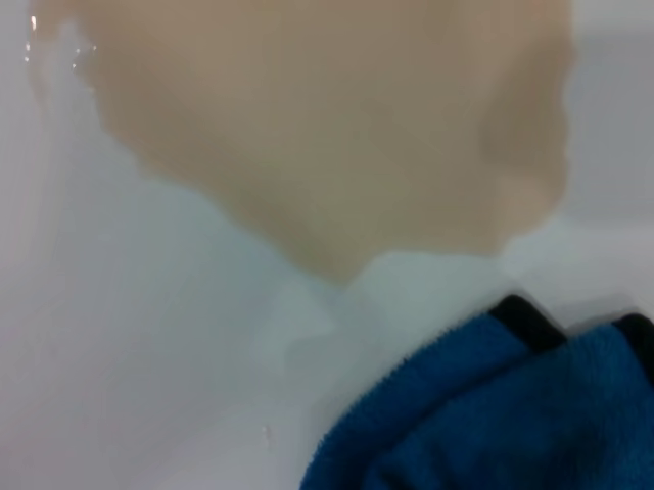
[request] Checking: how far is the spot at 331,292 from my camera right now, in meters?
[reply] 0.17 meters
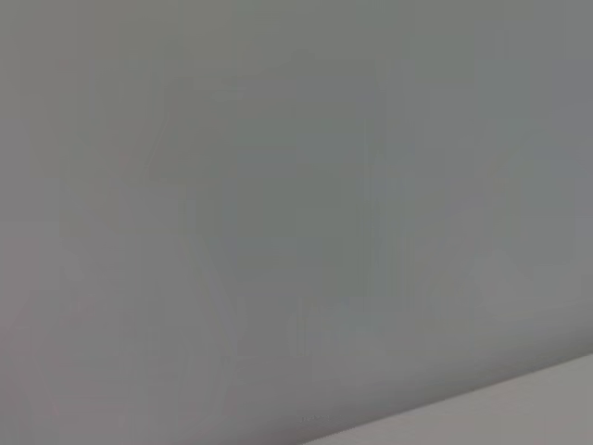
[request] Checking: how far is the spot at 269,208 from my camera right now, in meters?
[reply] 0.34 meters
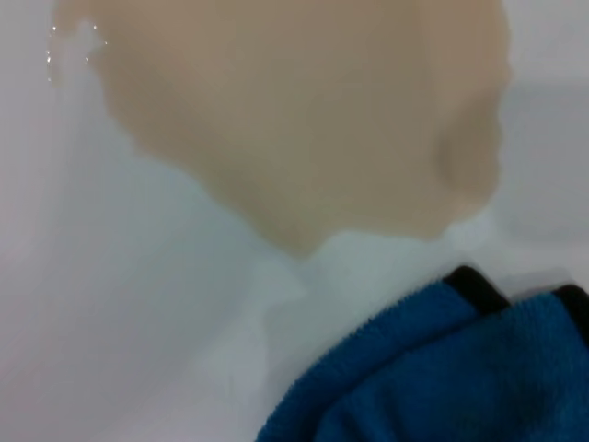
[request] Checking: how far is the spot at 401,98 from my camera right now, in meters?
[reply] 0.18 meters
